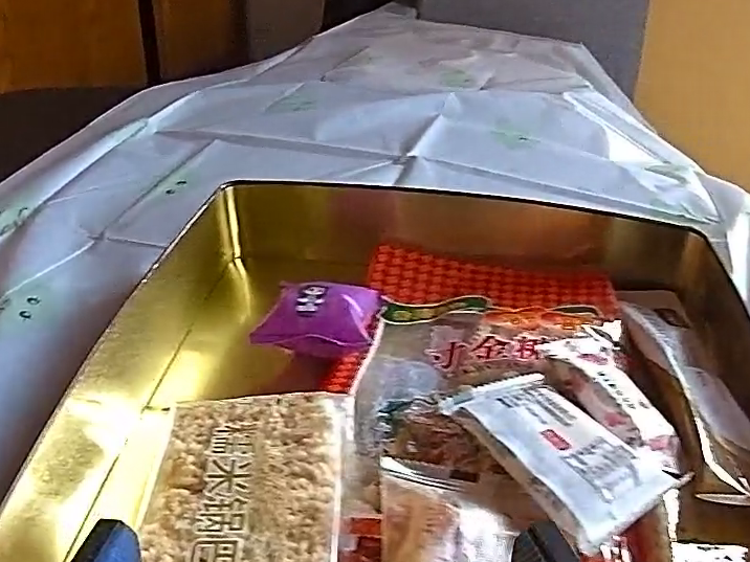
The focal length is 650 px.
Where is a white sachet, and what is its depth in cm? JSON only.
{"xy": [571, 453], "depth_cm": 20.1}
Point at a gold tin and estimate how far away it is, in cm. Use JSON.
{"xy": [435, 204], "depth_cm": 33.5}
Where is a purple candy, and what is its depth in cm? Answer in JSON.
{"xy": [320, 311], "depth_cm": 28.7}
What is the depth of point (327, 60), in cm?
70.1
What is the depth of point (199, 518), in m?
0.217
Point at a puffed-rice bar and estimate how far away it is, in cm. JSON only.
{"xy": [246, 506], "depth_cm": 21.9}
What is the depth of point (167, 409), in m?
0.287
